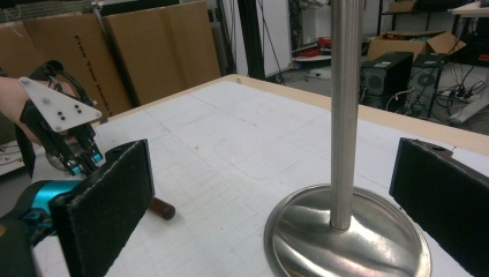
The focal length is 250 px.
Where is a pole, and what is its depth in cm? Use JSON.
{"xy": [346, 104], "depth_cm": 17.6}
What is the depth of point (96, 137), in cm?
55.9
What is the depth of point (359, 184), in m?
0.300
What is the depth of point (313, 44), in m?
3.271
